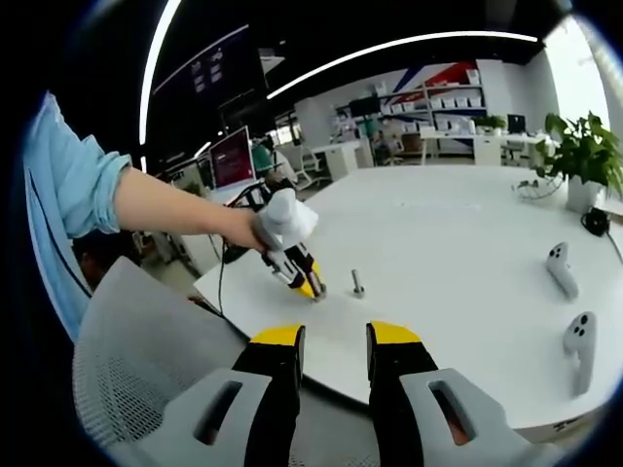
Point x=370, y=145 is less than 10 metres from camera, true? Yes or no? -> yes
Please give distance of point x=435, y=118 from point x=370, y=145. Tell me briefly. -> Roughly 2.42 metres.
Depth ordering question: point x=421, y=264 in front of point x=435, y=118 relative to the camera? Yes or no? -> yes
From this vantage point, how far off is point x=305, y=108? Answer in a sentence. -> It's 5.86 metres away.
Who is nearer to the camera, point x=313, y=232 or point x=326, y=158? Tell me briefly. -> Point x=313, y=232.
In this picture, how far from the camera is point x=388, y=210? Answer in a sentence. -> It's about 0.66 metres away.
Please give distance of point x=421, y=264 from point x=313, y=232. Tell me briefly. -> approx 0.37 metres
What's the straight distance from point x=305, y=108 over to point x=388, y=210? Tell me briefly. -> ~6.64 metres
